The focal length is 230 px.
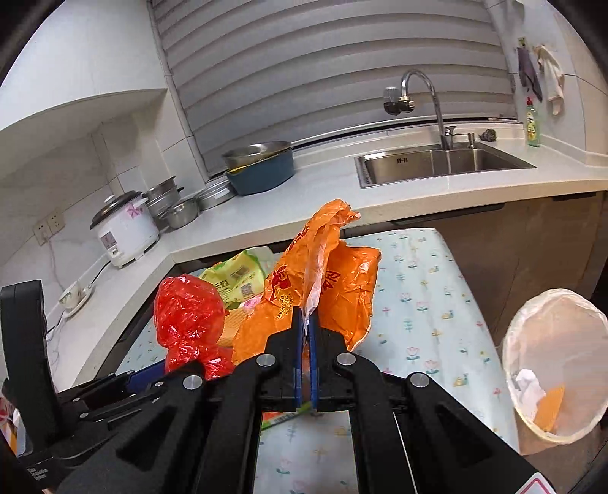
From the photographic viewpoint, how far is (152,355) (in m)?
0.38

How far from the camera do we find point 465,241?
480 millimetres

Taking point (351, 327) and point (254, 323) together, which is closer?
point (351, 327)

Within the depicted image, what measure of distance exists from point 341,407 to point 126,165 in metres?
1.34

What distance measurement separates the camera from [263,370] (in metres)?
0.07

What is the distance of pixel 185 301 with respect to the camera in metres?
0.19

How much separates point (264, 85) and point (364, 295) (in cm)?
106.2

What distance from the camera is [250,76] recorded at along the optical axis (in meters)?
0.81

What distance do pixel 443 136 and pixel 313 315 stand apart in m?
0.94

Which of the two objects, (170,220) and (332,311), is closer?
(332,311)

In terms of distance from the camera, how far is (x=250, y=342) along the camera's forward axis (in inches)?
5.83

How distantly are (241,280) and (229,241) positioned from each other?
0.21 m

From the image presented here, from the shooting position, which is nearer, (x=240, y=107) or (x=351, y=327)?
(x=351, y=327)

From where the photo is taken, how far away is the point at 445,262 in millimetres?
346

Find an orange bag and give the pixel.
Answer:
(327, 281)

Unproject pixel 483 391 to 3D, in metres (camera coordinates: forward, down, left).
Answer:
(0.163, 0.144, -0.188)

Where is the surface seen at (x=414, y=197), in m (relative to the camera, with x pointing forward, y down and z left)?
(0.441, -0.121, -0.225)

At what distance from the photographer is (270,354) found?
0.09 meters

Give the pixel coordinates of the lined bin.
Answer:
(555,361)
